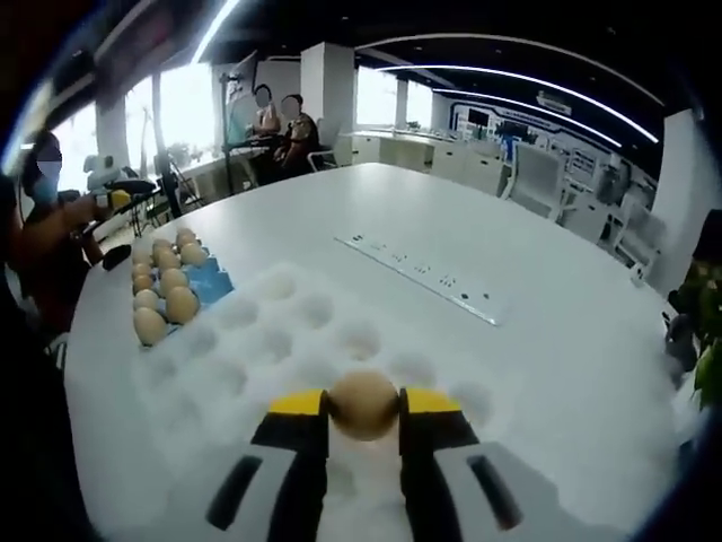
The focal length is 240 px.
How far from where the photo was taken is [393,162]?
3.025 m

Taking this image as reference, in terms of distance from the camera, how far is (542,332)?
23.4 cm

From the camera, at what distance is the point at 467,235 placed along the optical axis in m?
0.431

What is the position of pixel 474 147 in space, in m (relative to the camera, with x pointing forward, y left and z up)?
(1.998, -1.139, 1.356)

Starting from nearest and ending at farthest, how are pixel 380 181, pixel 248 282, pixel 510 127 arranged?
pixel 248 282, pixel 380 181, pixel 510 127

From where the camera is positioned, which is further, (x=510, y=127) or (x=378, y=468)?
(x=510, y=127)

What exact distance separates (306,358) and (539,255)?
47.3 cm

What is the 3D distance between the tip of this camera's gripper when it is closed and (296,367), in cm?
7.8

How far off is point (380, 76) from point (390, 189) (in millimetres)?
6023

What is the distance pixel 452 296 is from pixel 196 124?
4507 millimetres

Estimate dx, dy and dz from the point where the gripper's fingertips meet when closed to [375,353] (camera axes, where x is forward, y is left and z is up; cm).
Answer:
(5.7, 0.3, -0.6)

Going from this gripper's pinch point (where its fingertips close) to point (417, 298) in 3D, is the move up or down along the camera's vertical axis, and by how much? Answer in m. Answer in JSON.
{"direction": "up", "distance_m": 0.030}

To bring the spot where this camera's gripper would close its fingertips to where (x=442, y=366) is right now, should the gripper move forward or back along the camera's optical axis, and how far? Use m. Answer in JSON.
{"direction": "forward", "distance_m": 0.046}

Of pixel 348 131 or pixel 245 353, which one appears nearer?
pixel 245 353

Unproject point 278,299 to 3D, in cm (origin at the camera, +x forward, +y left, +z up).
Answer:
(22.9, 8.7, -2.2)

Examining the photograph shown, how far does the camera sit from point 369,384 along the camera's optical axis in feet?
0.348

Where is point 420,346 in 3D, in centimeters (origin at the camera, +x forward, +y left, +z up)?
(19.0, -4.7, -5.7)

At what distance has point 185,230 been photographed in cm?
32.3

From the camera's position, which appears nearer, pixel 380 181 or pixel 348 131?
pixel 380 181

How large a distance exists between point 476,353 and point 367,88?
601.3cm

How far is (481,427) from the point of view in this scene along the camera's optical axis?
0.130 m

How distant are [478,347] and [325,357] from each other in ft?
0.522

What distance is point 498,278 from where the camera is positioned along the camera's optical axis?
1.055 feet

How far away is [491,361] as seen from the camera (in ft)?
0.678

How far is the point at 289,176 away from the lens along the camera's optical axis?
1.900 meters

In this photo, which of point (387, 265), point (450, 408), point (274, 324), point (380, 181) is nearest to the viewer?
point (450, 408)

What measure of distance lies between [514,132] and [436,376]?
556.9 cm
